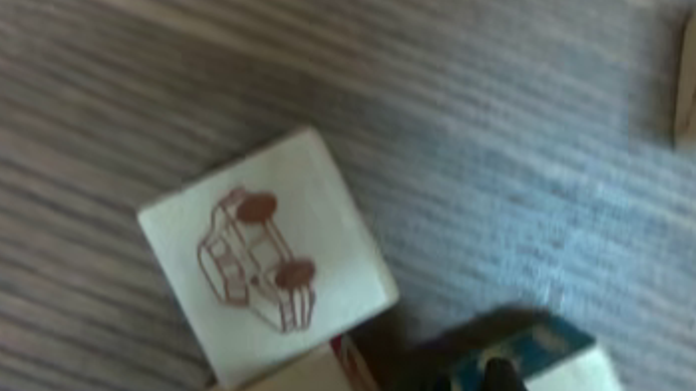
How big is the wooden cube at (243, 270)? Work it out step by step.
Real span ≈ 3.0 cm
Edge pixels: (179, 302), (358, 213)
Span in the image = sqrt((358 - 179)^2 + (302 - 213)^2) = 200 px
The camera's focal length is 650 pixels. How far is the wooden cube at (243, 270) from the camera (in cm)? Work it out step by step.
Distance from the camera = focal length * real span / span in the image = 650 * 3.0 / 200 = 9.8 cm
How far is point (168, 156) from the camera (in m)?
0.129
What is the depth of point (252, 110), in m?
0.131
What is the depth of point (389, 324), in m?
0.130
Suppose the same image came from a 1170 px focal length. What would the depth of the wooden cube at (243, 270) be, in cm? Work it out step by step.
Distance from the camera = focal length * real span / span in the image = 1170 * 3.0 / 200 = 17.6 cm
